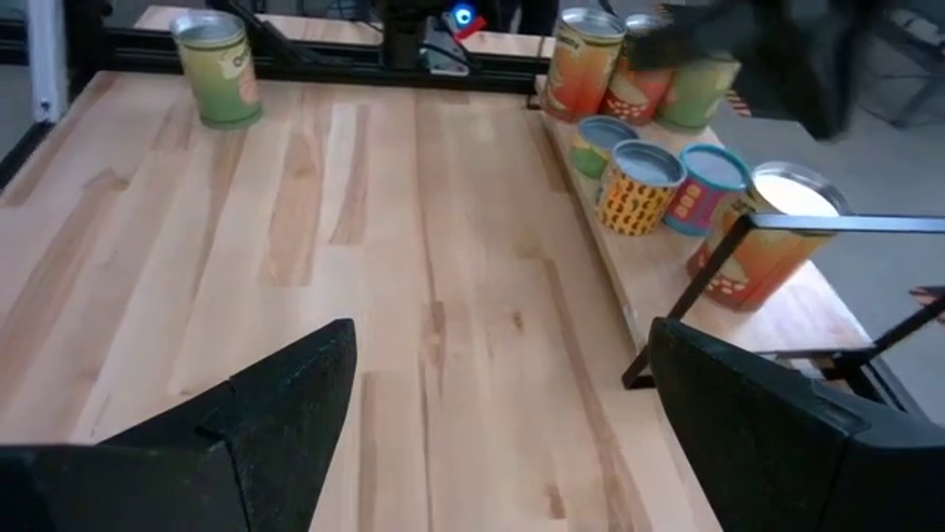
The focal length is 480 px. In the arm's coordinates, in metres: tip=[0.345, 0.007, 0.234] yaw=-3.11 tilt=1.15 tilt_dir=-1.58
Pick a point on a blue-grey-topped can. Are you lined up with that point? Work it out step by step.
Blue-grey-topped can: pixel (716, 170)
Going straight down, the gripper lands: below the image
Gap right in the image ≈ 0.220 m
Gap up in the image ≈ 0.289 m
Image right, in the arm's axes = (cos(yaw), sin(yaw)) = (cos(-3.11), sin(-3.11)) = (-1.000, -0.032)
Image up, in the arm's axes = (-sin(yaw), cos(yaw)) = (0.032, -1.000)
Move = gap right * image right + gap up * image up = 0.220 * (-1.000, -0.032) + 0.289 * (0.032, -1.000) = (-0.211, -0.296) m
Goal = tip + move = (0.345, 0.007) + (-0.211, -0.296) = (0.134, -0.289) m
Distance to move = sqrt((-0.211)^2 + (-0.296)^2) = 0.364 m
Lined up (within 0.02 m)? 0.364 >= 0.02, so no
